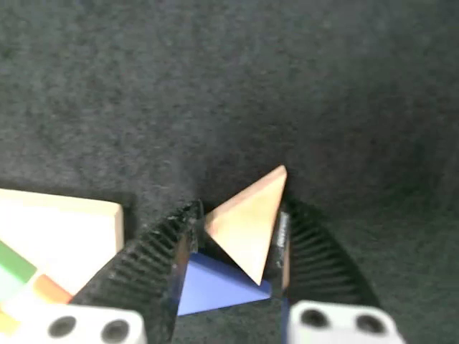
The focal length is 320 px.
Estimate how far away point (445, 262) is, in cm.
12.6
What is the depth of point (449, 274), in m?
0.129
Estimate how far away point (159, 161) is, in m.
0.111
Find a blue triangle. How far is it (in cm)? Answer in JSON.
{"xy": [216, 286], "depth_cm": 12.7}
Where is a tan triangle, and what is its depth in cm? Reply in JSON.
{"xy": [247, 226], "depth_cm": 11.4}
